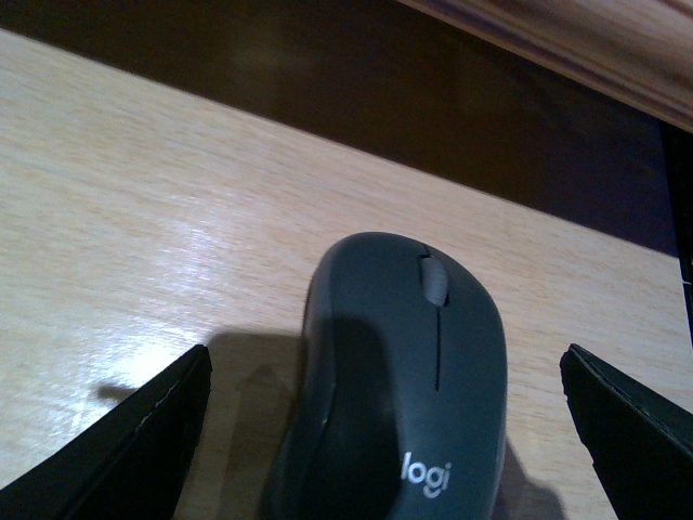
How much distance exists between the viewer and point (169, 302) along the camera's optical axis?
0.119 meters

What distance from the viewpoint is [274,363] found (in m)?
0.122

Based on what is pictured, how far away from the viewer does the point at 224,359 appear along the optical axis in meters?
0.118

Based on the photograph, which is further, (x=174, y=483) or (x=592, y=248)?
(x=592, y=248)

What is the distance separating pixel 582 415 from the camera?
93mm

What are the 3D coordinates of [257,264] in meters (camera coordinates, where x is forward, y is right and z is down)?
(0.130, -0.027, 0.000)

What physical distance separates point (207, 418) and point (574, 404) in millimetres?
89

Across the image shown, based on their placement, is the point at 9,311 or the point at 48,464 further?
the point at 9,311

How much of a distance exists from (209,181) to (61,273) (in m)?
0.048

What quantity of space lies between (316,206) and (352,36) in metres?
0.080

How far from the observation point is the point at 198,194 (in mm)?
132

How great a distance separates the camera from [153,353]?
113 millimetres

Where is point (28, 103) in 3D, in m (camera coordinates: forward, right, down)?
(0.125, -0.093, -0.047)

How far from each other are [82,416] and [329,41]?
0.152m

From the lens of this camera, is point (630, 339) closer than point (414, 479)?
No

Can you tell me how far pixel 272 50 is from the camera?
0.159 m

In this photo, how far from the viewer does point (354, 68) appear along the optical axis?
0.169m

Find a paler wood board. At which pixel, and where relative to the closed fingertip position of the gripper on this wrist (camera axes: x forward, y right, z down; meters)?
(164,217), offset (0.026, -0.062, -0.037)
